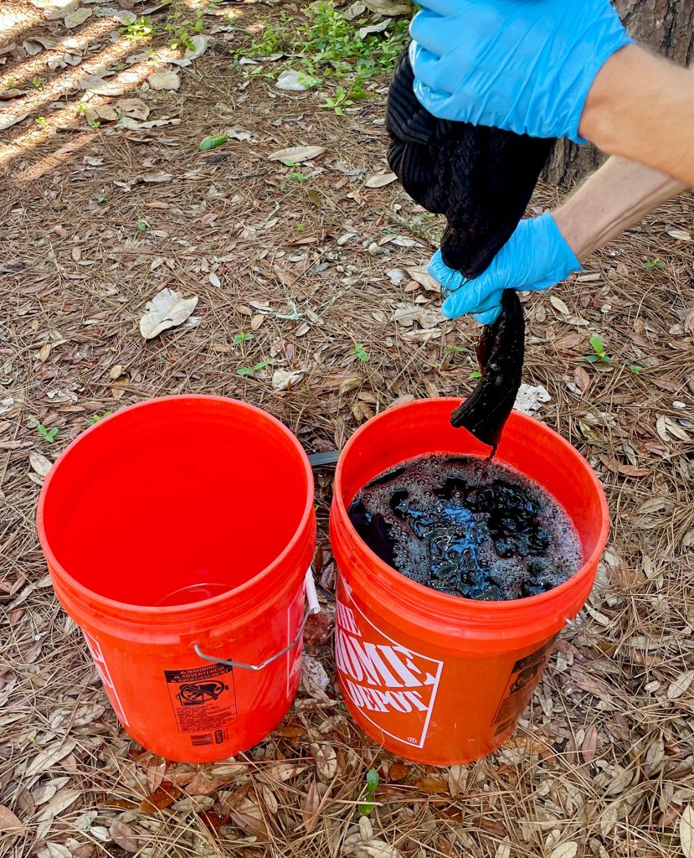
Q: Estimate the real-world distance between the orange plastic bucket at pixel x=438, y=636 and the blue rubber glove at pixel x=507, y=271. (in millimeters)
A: 441 mm
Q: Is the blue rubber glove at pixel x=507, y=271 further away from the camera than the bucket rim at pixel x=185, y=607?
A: yes
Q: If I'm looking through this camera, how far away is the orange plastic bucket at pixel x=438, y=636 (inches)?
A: 42.0 in
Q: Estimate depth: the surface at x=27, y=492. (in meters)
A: 1.494 m
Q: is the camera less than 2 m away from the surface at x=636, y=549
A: yes
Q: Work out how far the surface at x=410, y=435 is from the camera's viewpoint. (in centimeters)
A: 130.5 cm
